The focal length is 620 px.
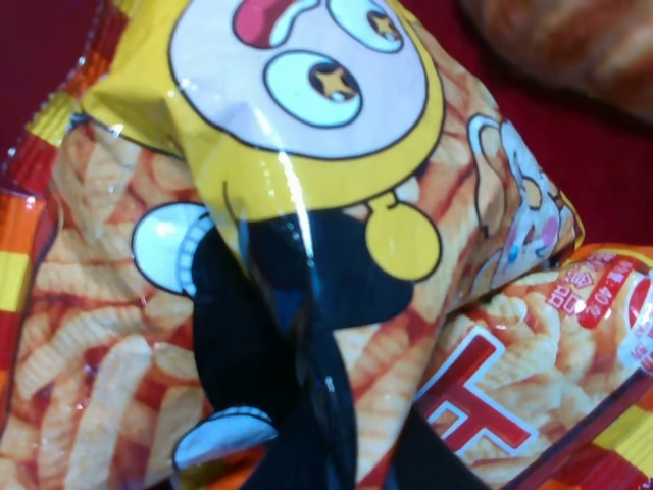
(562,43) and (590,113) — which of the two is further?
(590,113)

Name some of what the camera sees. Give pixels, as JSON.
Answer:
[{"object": "snack bag", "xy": [306, 133]}]

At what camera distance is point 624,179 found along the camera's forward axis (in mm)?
228

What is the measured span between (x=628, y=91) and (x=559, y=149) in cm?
2.9

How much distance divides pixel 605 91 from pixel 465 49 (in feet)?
0.167

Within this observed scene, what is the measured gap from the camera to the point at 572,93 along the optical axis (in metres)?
0.232

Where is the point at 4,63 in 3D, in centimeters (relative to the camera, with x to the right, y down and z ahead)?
(-10.5, -5.9, 20.3)

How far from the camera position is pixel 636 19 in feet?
0.651

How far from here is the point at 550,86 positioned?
228 mm

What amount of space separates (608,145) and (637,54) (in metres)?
0.037

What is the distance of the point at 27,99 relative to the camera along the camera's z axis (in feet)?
0.662

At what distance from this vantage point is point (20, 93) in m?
0.202

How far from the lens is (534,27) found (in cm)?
20.3

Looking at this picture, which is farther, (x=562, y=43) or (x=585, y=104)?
(x=585, y=104)

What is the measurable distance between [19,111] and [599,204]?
199 millimetres

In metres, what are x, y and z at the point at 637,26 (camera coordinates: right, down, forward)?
(0.098, -0.070, 0.199)

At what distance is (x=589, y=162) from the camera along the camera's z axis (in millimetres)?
228
